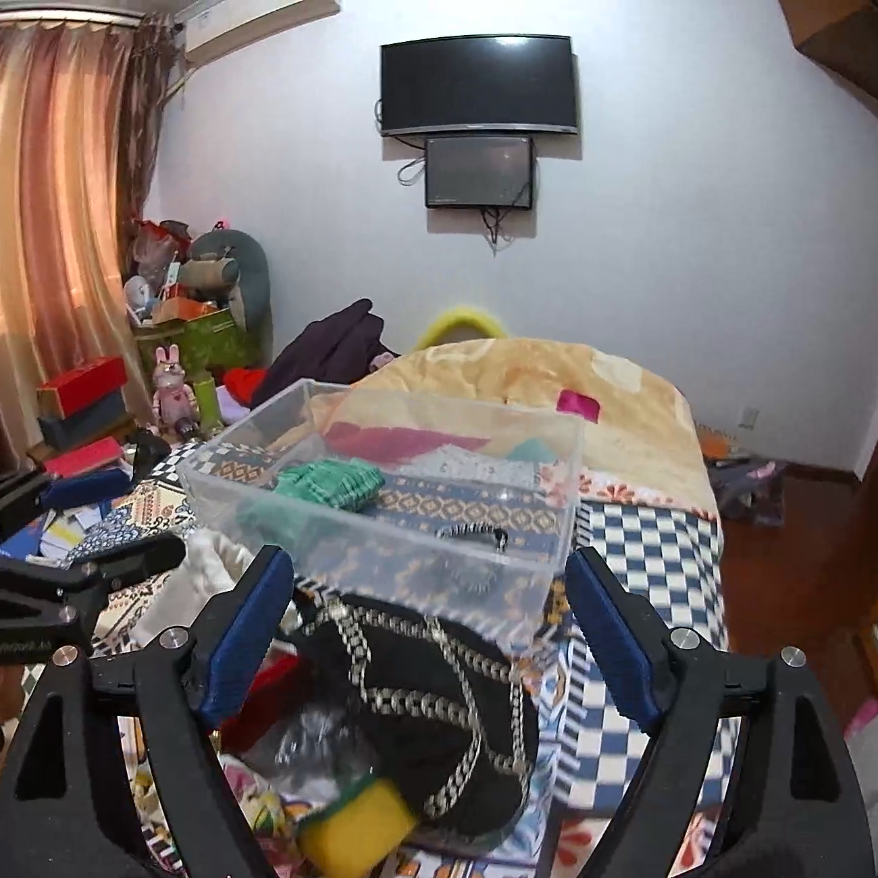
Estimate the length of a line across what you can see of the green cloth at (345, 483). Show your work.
Actual span ~ 7.8 cm
Edge pixels: (285, 468), (379, 492)
Span in the image = sqrt((379 - 285)**2 + (492 - 468)**2) = 97 px
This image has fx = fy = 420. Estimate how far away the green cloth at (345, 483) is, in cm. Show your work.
Depth = focal length * actual span / span in the image = 420 * 7.8 / 97 = 33.8 cm
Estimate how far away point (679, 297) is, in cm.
131.9
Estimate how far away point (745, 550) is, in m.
1.101
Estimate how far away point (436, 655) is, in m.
0.151
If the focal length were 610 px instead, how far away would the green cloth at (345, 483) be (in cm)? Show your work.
Depth = focal length * actual span / span in the image = 610 * 7.8 / 97 = 49.1 cm
